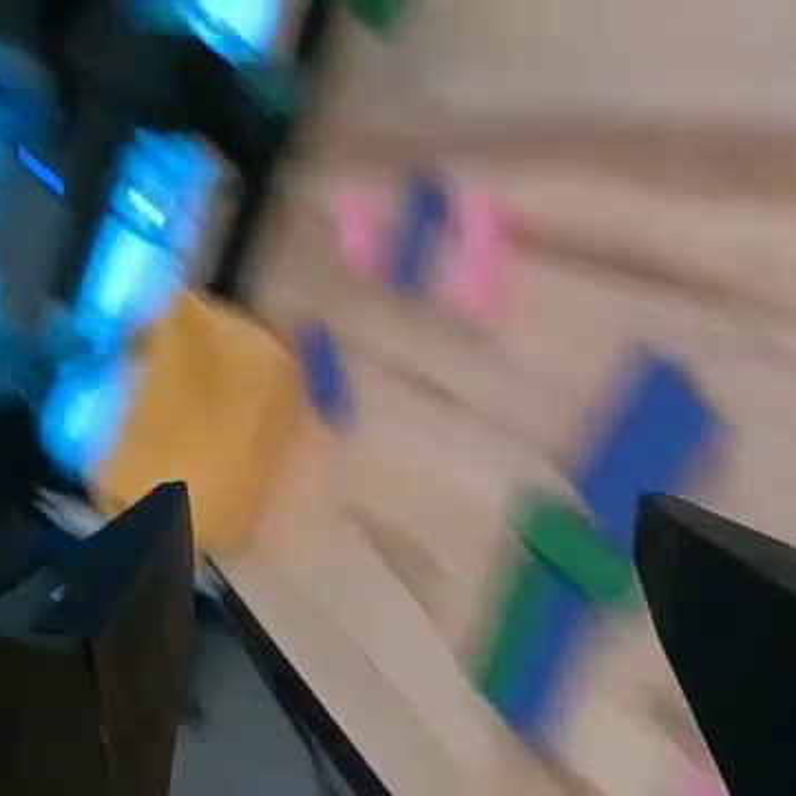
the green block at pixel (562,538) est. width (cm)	2.7
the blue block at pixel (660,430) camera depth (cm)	33.1
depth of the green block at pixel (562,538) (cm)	34.5
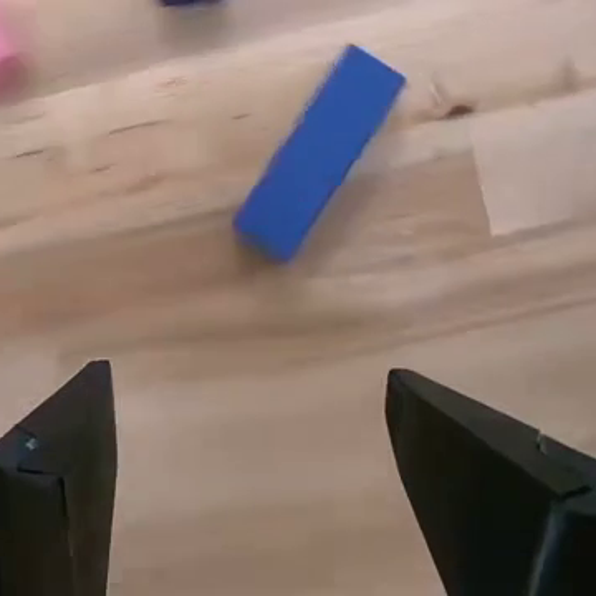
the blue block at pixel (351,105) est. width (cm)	2.4
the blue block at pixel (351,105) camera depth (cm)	18.6
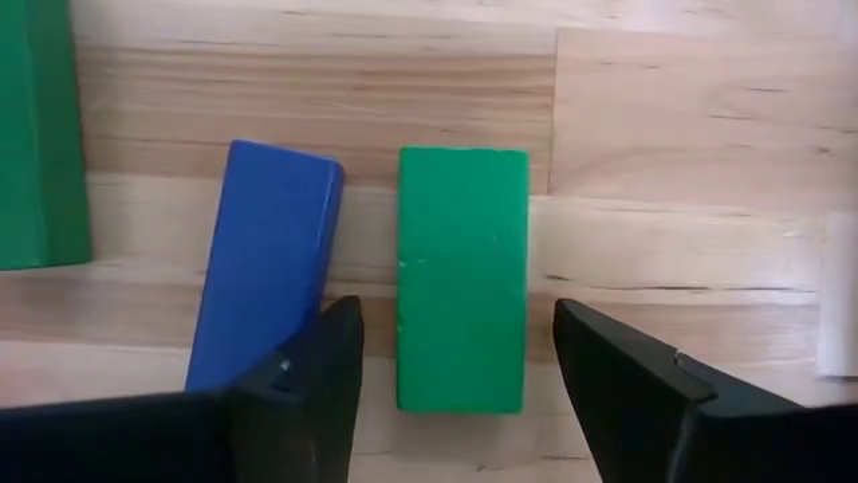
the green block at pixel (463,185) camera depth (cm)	9.7
